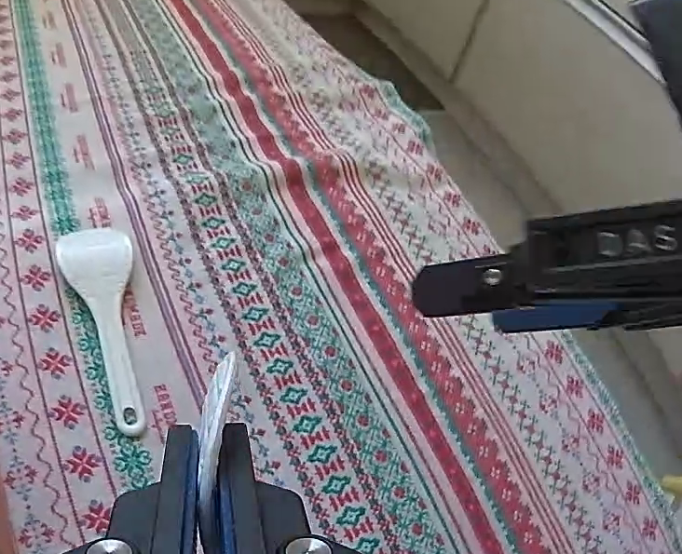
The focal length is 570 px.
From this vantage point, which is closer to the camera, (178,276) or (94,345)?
(94,345)

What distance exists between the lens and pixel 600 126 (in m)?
0.821

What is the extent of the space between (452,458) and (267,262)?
0.541ft

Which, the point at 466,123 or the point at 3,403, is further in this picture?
the point at 466,123

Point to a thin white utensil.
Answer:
(219, 409)

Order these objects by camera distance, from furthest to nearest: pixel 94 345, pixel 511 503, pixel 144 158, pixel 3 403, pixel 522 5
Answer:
pixel 522 5 → pixel 144 158 → pixel 511 503 → pixel 94 345 → pixel 3 403

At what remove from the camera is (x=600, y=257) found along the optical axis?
0.492 feet

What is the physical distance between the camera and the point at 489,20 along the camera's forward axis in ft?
3.125

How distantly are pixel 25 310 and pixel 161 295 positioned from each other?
80 millimetres

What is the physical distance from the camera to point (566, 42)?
828 millimetres

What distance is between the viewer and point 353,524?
27.4cm

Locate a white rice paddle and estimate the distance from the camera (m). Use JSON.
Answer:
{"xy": [101, 311], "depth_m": 0.296}

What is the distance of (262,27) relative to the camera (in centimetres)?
54.8

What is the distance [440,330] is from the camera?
370 millimetres

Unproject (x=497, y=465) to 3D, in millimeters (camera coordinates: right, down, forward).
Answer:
(98, 110, 323)

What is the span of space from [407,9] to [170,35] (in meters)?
0.788

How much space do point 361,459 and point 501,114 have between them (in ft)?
2.823

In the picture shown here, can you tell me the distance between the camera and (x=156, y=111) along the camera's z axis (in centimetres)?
42.5

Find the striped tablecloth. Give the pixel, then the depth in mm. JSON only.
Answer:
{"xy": [301, 218], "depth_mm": 392}

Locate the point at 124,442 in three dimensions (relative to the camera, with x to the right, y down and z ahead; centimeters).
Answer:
(-10.5, 8.3, 26.0)
